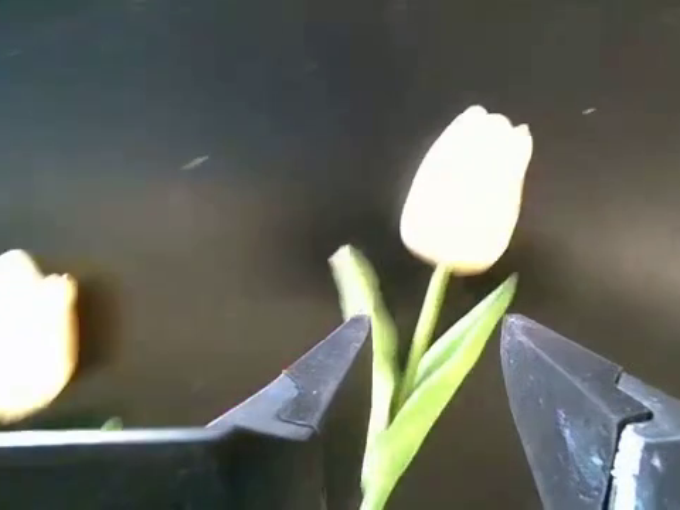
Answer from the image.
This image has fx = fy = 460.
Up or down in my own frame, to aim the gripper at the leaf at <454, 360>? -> down
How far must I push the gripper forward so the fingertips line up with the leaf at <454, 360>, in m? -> 0.044 m
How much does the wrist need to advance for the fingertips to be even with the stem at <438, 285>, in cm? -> 5.3 cm
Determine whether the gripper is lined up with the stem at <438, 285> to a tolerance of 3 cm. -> yes
